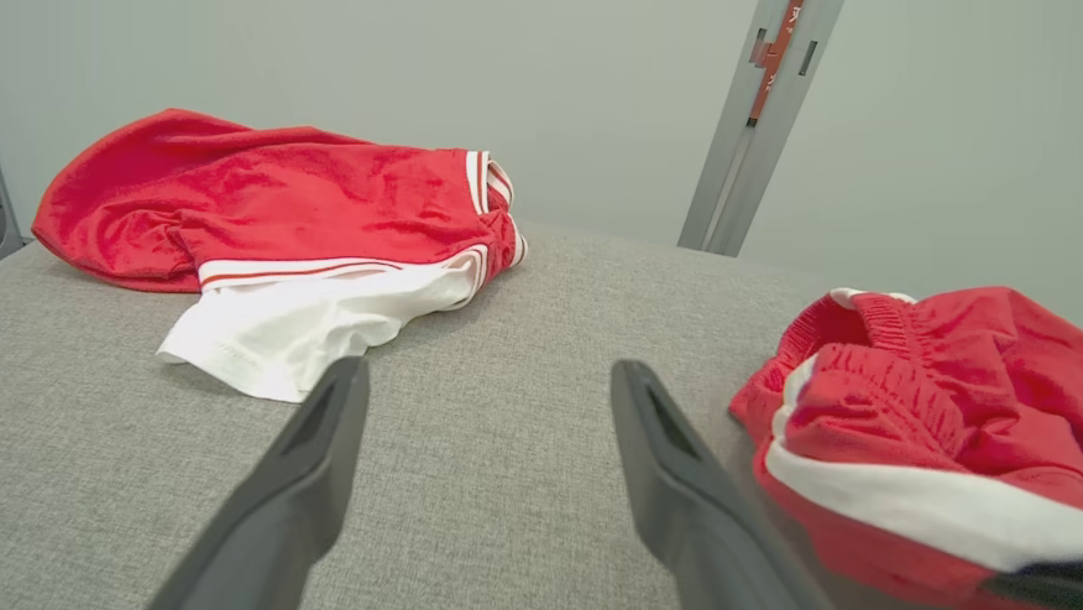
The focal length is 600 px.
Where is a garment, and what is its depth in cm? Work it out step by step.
Position in the image: (330, 233)
Edges: (32, 228), (478, 288)
Size in pixels = √((478 - 32)² + (288 - 228)²) = 450 px
True size ≈ 24.7 cm
Distance from the camera = focal length · true size / size in pixels = 600 · 24.7 / 450 = 32.9 cm
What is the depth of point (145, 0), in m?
0.706
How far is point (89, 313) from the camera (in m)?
0.306
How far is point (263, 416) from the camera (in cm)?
25.3
